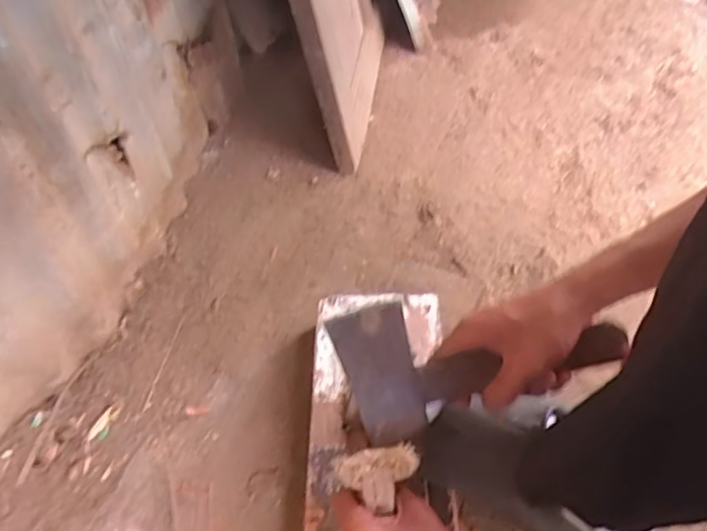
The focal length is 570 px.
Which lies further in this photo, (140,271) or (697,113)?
(697,113)

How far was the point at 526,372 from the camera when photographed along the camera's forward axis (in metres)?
0.45

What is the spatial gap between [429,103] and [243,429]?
63.3cm

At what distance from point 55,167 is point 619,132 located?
0.82 metres

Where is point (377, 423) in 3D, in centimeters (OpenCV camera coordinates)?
(2.0, 12.9, 46.3)

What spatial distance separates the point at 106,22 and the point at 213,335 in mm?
368

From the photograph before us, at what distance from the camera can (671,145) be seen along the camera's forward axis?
0.89 metres

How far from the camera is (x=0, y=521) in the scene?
562 mm

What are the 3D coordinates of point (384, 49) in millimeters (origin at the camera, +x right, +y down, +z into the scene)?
(55, -380, 993)

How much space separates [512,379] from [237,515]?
0.30 metres

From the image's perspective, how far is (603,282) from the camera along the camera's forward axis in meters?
0.44

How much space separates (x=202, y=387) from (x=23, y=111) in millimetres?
333

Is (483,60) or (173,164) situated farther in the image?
(483,60)

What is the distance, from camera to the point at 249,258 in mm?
773

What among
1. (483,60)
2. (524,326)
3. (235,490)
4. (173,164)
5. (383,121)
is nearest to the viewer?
(524,326)

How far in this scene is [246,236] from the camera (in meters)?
0.80

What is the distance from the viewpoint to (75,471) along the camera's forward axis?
1.949ft

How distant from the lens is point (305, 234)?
0.79m

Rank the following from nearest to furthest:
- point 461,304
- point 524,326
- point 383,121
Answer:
point 524,326 < point 461,304 < point 383,121

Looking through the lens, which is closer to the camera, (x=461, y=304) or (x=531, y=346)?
(x=531, y=346)

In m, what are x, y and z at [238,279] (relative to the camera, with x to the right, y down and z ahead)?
(-0.152, 0.019, 0.752)

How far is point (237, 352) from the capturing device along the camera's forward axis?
680 millimetres

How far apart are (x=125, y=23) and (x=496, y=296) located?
0.54m
